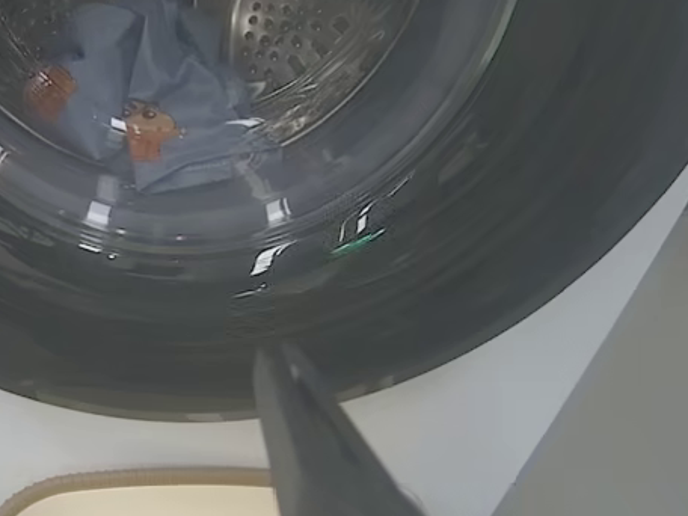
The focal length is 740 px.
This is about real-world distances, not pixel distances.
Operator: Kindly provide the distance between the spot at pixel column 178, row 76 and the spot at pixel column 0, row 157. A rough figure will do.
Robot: 0.11 m.
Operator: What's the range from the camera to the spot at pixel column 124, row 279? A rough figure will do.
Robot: 0.38 m.
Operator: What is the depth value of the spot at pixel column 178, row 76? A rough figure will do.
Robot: 0.41 m.
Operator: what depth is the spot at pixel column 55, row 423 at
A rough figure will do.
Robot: 0.45 m.
